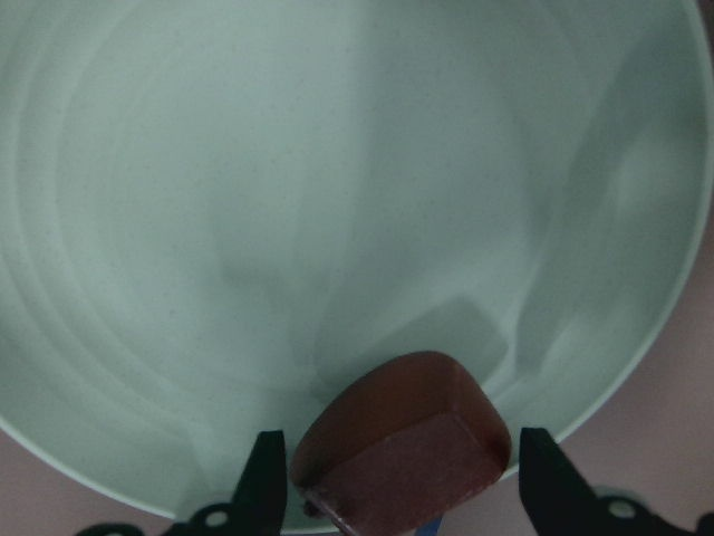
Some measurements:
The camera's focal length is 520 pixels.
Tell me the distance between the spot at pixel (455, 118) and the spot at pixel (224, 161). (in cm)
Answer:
Somewhere around 6.6 cm.
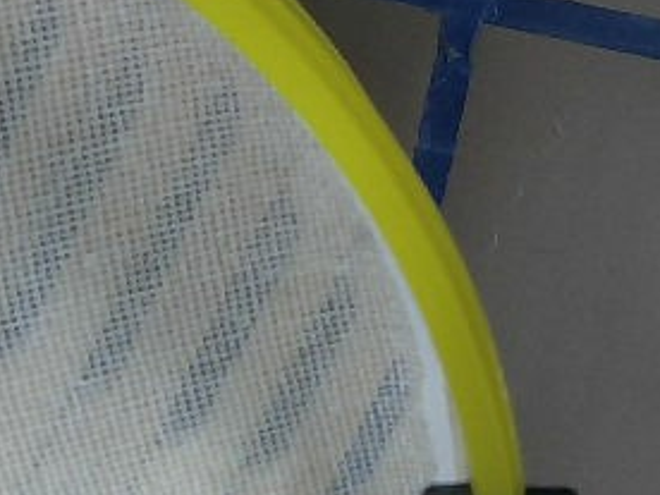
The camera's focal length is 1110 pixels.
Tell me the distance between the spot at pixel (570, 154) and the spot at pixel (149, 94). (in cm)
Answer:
Somewhere around 14.4 cm.
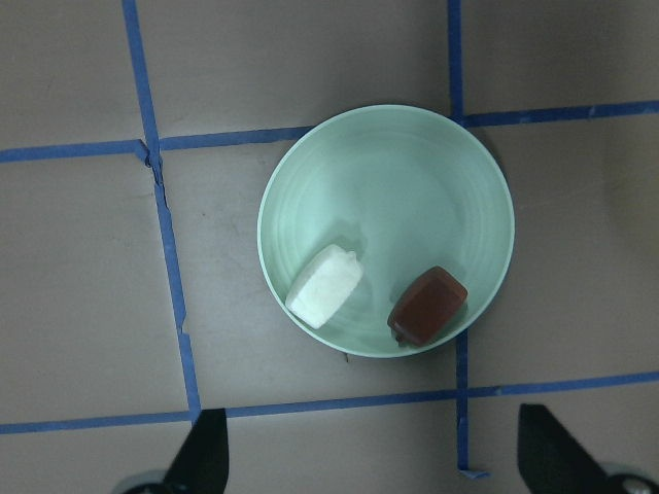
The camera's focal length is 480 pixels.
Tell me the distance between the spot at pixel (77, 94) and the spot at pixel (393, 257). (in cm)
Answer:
Somewhere around 27.2 cm.
